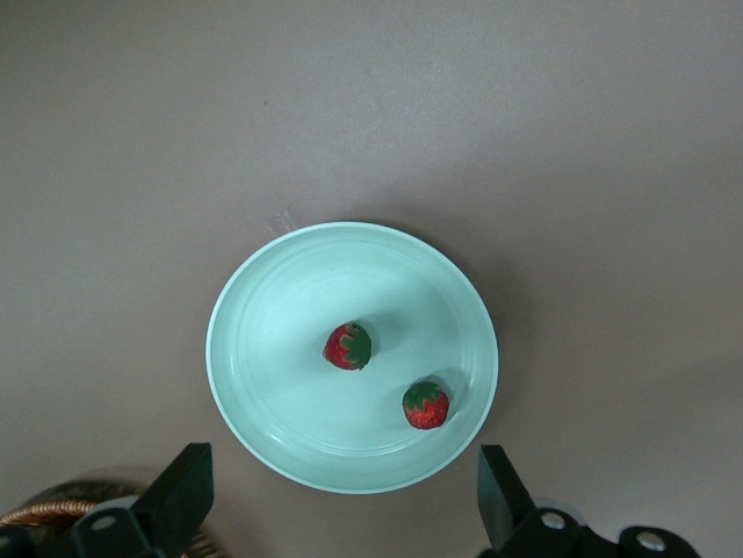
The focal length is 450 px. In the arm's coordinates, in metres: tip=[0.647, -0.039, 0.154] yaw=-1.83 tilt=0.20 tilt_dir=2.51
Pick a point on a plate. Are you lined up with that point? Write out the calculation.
Plate: at (326, 424)
Where the gripper would land: (375, 315)
Gap right in the picture ≈ -0.039 m
Gap up in the picture ≈ -0.084 m
Picture right, in the arm's axes = (cos(yaw), sin(yaw)) = (cos(-1.83), sin(-1.83)) = (-0.256, -0.967)
Picture up, in the arm's axes = (-sin(yaw), cos(yaw)) = (0.967, -0.256)
Move = gap right × picture right + gap up × picture up = -0.039 × (-0.256, -0.967) + (-0.084) × (0.967, -0.256) = (-0.071, 0.059) m
Goal = tip + move = (0.647, -0.039) + (-0.071, 0.059) = (0.576, 0.020) m
Length of the move = √((-0.071)² + 0.059²) = 0.092 m
Lined up (within 0.02 m)? 0.092 ≥ 0.02, so no
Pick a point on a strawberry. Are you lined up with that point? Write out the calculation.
Strawberry: at (424, 400)
Where the gripper would land: (375, 315)
Gap right in the picture ≈ 0.033 m
Gap up in the picture ≈ -0.052 m
Picture right, in the arm's axes = (cos(yaw), sin(yaw)) = (cos(-1.83), sin(-1.83)) = (-0.256, -0.967)
Picture up, in the arm's axes = (-sin(yaw), cos(yaw)) = (0.967, -0.256)
Move = gap right × picture right + gap up × picture up = 0.033 × (-0.256, -0.967) + (-0.052) × (0.967, -0.256) = (-0.059, -0.019) m
Goal = tip + move = (0.647, -0.039) + (-0.059, -0.019) = (0.588, -0.058) m
Length of the move = √((-0.059)² + (-0.019)²) = 0.062 m
Lined up (within 0.02 m)? 0.062 ≥ 0.02, so no
